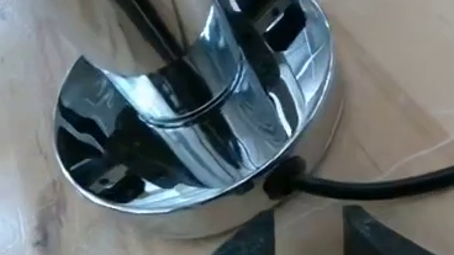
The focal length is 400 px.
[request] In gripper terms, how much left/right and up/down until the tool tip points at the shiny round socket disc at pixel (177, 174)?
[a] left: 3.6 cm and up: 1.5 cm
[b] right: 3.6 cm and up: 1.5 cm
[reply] a
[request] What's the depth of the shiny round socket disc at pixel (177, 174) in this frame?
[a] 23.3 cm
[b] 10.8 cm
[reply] b
